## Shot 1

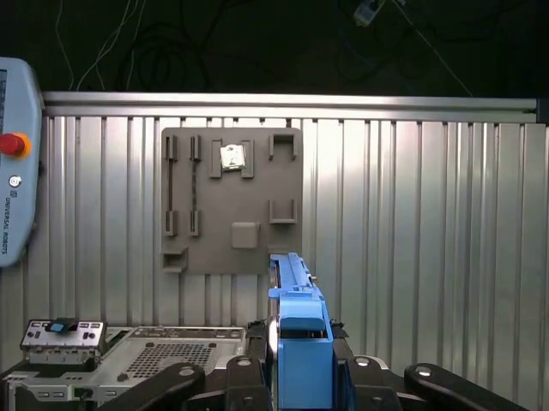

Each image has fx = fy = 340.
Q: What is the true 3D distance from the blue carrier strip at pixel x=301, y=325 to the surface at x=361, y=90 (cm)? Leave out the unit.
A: 133.3
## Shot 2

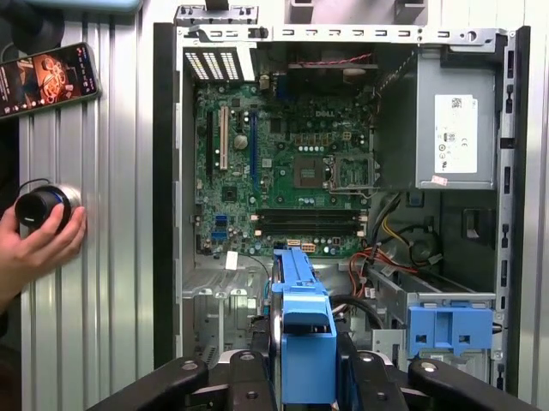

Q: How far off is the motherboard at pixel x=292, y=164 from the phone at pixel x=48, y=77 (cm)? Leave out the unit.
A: 36.9
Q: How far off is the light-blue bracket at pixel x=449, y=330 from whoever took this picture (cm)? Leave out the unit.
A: 33.3
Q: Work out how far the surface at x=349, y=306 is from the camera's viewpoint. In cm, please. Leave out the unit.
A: 45.0
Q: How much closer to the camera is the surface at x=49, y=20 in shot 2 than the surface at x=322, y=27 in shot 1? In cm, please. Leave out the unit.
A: 82.3
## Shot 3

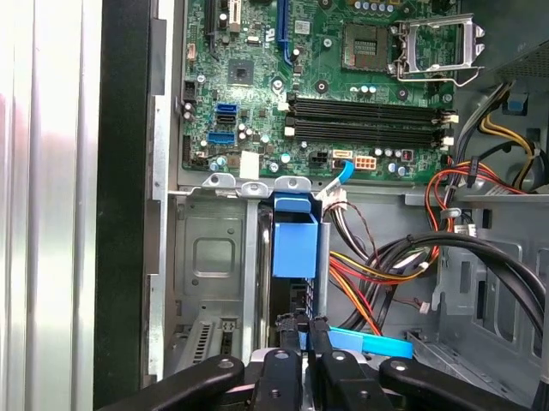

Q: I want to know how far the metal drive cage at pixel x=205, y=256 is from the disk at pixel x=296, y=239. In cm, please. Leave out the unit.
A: 17.1
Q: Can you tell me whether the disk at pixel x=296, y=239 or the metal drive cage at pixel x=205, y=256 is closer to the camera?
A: disk
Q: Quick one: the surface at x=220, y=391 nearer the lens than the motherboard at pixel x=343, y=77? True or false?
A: true
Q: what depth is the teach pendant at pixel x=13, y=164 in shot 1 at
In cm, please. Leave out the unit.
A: 47.1
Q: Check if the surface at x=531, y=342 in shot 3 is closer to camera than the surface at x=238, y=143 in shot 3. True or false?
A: true
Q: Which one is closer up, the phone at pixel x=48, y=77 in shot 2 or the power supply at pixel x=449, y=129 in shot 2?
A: power supply
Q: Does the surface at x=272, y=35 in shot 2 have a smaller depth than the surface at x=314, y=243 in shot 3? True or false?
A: false
